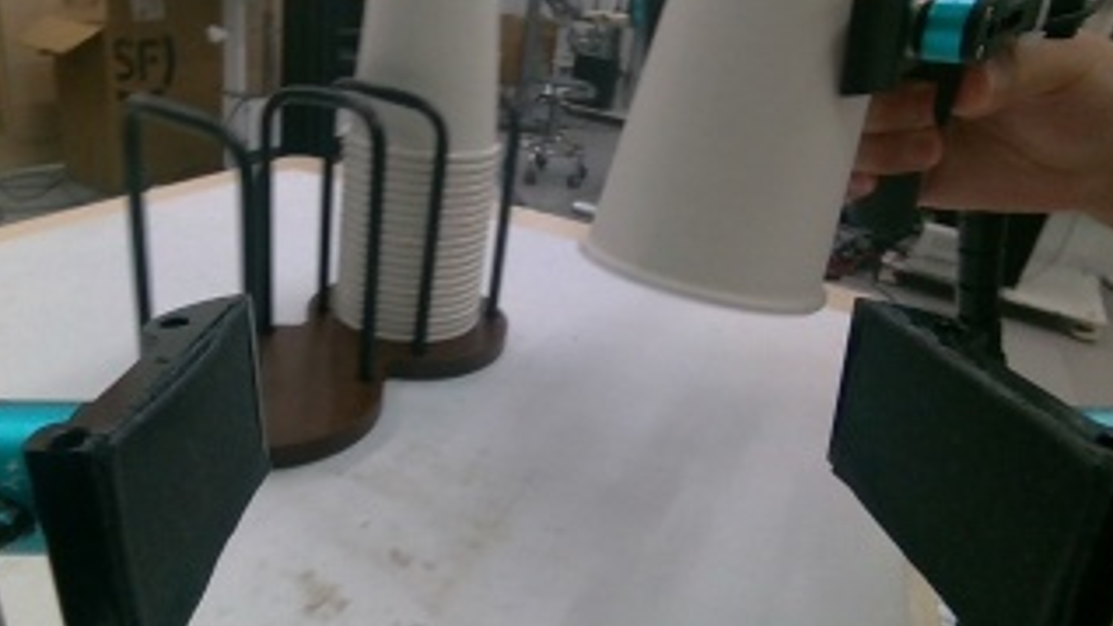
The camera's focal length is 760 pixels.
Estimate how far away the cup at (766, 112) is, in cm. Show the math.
Real size ≈ 5.7 cm
Edge pixels: (637, 83), (859, 133)
Size in pixels = √((859 - 637)² + (133 - 83)²) = 228 px
Distance from the camera = focal length · real size / size in pixels = 760 · 5.7 / 228 = 19.0 cm
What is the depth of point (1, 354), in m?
0.344
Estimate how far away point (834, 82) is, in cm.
18.2
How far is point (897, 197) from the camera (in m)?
0.275
